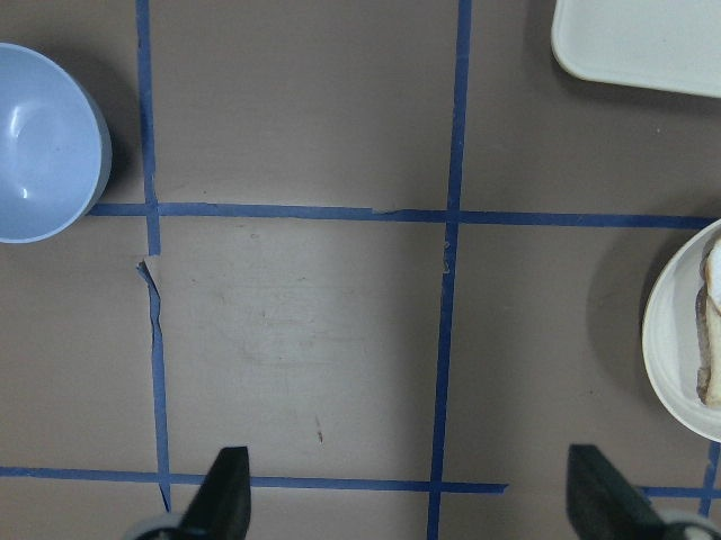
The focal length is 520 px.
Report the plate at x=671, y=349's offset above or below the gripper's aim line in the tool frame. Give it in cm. Move the gripper 3.8 cm down.
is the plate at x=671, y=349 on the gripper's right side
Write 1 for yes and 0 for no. 1
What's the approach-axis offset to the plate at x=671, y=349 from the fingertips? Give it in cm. 27.4 cm more.
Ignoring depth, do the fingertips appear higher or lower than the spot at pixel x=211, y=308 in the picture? In the picture, the fingertips appear lower than the spot at pixel x=211, y=308.
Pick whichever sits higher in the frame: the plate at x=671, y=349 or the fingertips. The plate at x=671, y=349 is higher in the frame.
